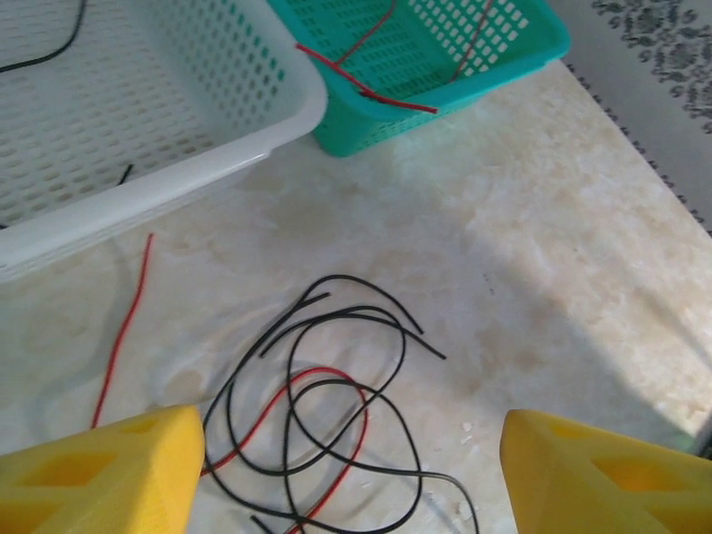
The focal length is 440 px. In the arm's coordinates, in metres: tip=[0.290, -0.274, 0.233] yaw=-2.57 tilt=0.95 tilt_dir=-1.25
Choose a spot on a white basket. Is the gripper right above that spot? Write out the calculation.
White basket: at (167, 178)
Spot straight below the gripper: (239, 463)
Gap right in the picture ≈ -0.063 m
Gap up in the picture ≈ 0.130 m
Picture right, in the arm's axes = (cos(yaw), sin(yaw)) = (cos(-2.57), sin(-2.57)) = (-0.841, -0.541)
Picture up, in the arm's axes = (-sin(yaw), cos(yaw)) = (0.541, -0.841)
Move = gap right × picture right + gap up × picture up = -0.063 × (-0.841, -0.541) + 0.130 × (0.541, -0.841) = (0.123, -0.075) m
Target = tip + move = (0.290, -0.274) + (0.123, -0.075) = (0.413, -0.349) m
Length of the move = √(0.123² + (-0.075)²) = 0.144 m
Lined up (within 0.02 m)? 0.144 ≥ 0.02, so no
